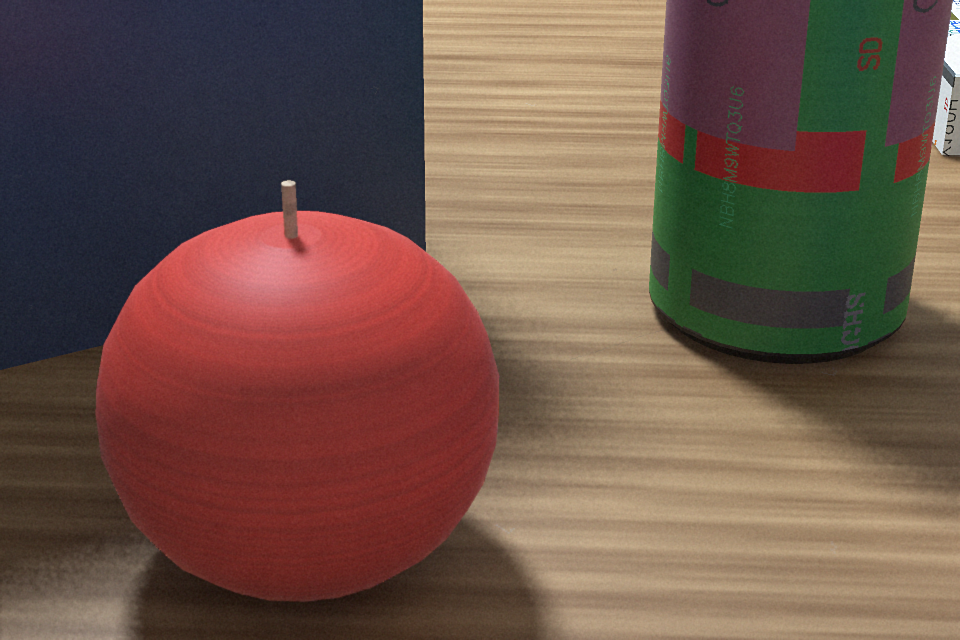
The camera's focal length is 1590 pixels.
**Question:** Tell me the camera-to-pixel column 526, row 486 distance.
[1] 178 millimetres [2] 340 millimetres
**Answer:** 2

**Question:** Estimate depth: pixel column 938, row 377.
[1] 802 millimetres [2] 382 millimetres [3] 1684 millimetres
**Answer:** 2

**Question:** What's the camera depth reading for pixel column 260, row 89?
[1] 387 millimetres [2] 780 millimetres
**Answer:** 1

